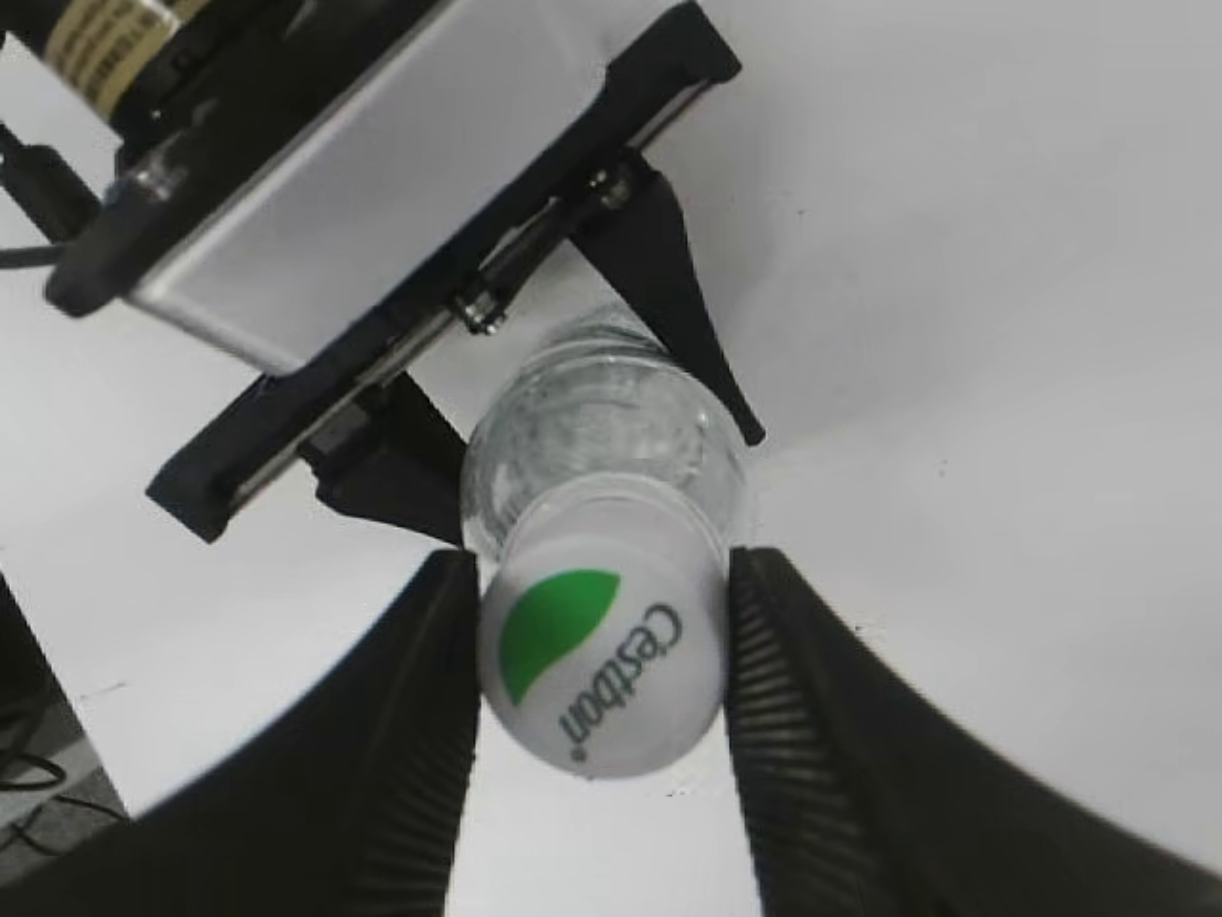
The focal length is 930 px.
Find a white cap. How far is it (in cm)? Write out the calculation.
Pixel: (604, 602)
Edges: (603, 476), (603, 776)
Apparent span = 776 - 476 = 300 px
Physical span ≈ 3.7 cm
Distance = focal length · physical span / apparent span = 930 · 3.7 / 300 = 11.5 cm
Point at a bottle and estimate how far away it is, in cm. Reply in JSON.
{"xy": [587, 444], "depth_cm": 16.9}
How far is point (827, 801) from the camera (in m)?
0.076
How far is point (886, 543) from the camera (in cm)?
30.3
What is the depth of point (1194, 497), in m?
0.304
